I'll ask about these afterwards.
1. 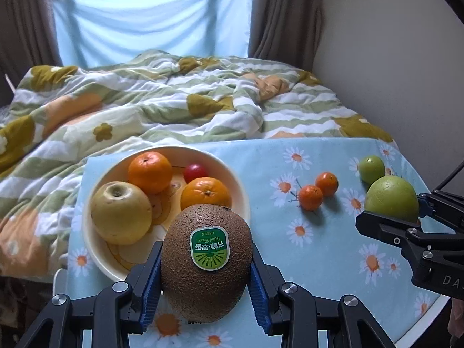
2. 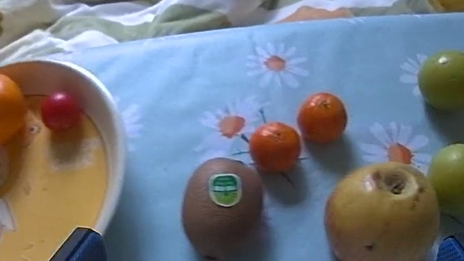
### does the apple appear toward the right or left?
right

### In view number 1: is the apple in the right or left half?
left

